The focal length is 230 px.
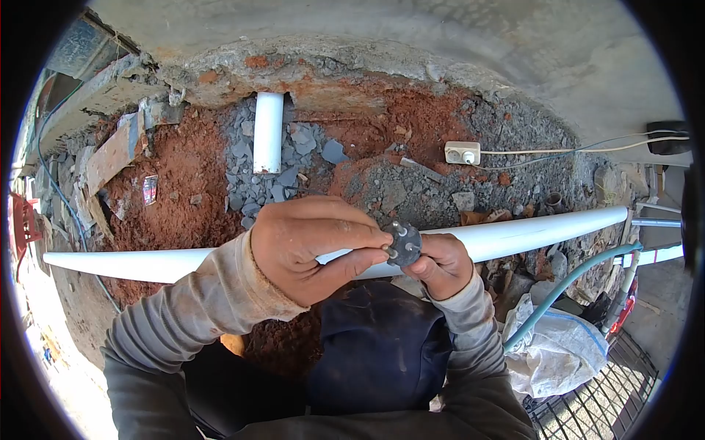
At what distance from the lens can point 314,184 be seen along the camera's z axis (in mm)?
742

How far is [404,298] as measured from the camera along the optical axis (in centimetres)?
28.3

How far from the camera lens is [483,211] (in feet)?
1.862

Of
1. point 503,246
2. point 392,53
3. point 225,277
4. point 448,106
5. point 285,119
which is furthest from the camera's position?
point 285,119

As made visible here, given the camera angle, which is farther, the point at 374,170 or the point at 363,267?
the point at 374,170

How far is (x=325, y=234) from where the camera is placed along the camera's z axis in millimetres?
130

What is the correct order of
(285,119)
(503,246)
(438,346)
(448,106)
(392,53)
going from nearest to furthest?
(438,346) → (392,53) → (503,246) → (448,106) → (285,119)

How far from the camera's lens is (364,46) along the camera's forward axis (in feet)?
1.242

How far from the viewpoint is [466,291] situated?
0.217 metres

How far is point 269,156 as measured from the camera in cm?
62.2

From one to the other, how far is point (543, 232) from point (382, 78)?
0.622m

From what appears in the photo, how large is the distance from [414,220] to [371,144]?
39.5cm

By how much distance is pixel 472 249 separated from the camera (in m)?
0.547

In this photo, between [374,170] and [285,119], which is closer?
[374,170]

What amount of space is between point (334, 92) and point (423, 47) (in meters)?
0.289

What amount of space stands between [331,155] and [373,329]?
0.689m

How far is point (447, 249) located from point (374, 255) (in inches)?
3.47

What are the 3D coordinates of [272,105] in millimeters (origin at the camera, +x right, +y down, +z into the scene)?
(-250, -350, 588)

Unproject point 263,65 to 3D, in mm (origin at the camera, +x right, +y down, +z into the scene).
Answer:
(-209, -357, 395)

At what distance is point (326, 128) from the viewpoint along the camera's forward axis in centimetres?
80.5

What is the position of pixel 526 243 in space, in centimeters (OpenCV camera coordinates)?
(48.4, 6.3, 50.2)

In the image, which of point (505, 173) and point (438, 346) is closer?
point (438, 346)

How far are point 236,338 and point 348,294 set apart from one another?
0.457 m
